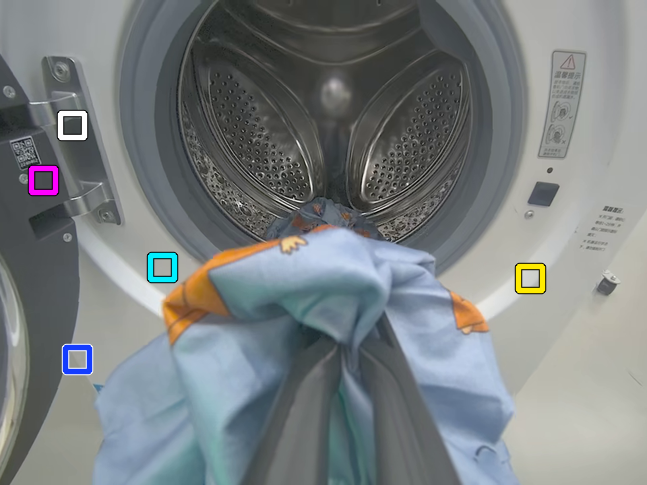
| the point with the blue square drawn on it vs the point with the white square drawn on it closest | The point with the white square drawn on it |
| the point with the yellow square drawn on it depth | 324 millimetres |
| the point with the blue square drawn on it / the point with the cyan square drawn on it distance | 192 millimetres |
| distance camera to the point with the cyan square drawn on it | 350 millimetres |
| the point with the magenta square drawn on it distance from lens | 261 millimetres |
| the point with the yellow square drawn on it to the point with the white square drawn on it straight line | 444 millimetres |
